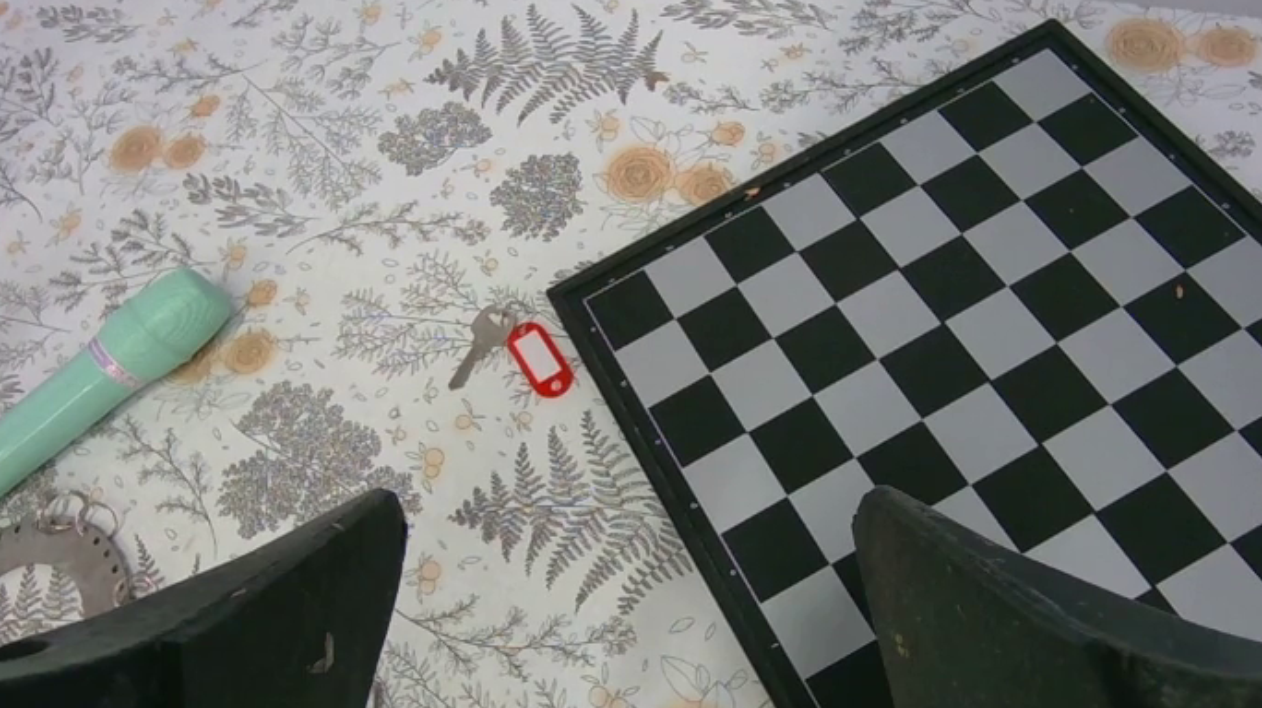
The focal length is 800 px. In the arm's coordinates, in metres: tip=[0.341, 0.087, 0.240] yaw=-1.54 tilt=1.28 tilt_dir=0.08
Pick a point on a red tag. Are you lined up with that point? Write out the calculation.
Red tag: at (530, 343)
Spot straight below the gripper: (725, 648)
Gap right in the picture ≈ -0.097 m
Gap up in the picture ≈ 0.161 m
Picture right, in the arm's axes = (cos(yaw), sin(yaw)) = (cos(-1.54), sin(-1.54)) = (0.031, -1.000)
Picture up, in the arm's axes = (-sin(yaw), cos(yaw)) = (1.000, 0.031)
Move = gap right * picture right + gap up * picture up = -0.097 * (0.031, -1.000) + 0.161 * (1.000, 0.031) = (0.158, 0.102) m
New position = tip + move = (0.341, 0.087) + (0.158, 0.102) = (0.499, 0.189) m
Distance to move = sqrt(0.158^2 + 0.102^2) = 0.188 m
Lined up (within 0.02 m)? 0.188 >= 0.02, so no
